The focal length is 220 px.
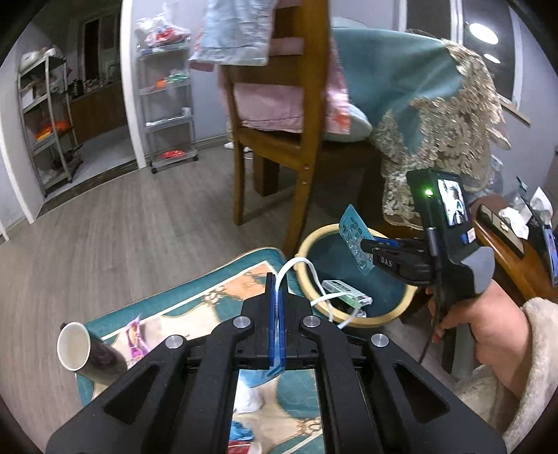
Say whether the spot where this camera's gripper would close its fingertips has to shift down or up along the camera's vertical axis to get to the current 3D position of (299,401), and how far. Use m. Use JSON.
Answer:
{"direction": "down", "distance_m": 0.225}

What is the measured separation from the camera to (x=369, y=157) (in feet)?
1.846

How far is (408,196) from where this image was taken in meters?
0.415

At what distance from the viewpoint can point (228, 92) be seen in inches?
21.93

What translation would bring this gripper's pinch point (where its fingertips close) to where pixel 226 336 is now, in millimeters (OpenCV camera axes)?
(-18, 4, -61)

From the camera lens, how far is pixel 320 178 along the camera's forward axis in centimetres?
50.7

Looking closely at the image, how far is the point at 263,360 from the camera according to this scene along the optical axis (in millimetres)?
65

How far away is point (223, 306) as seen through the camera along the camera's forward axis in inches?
14.48

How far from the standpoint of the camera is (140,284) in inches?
24.93

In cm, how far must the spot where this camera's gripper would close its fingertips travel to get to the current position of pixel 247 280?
29.3

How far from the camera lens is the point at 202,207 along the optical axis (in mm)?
965

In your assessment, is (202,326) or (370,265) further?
(202,326)

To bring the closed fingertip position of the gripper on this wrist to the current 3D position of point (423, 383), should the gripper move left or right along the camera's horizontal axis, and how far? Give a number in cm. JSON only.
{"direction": "right", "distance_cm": 4.4}

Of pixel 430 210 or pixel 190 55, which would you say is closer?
pixel 430 210

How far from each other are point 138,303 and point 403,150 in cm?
66.6

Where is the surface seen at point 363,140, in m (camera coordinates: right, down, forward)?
(0.243, -0.246, 0.532)

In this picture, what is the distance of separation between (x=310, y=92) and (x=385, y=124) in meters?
0.221

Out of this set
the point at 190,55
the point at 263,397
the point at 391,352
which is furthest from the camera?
the point at 190,55

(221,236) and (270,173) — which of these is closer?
(221,236)

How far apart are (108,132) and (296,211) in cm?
328.5

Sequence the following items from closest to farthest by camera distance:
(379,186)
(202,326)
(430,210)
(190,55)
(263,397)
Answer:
(430,210), (263,397), (202,326), (379,186), (190,55)

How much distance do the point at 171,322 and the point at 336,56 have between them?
58.4 cm

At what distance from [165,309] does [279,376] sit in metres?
0.238

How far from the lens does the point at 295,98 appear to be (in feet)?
1.278

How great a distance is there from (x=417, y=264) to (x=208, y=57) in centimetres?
52.9

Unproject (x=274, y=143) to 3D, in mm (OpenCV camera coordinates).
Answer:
(-6, -219, 523)

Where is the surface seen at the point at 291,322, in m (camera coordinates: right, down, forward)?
(0.006, 0.039, 0.084)
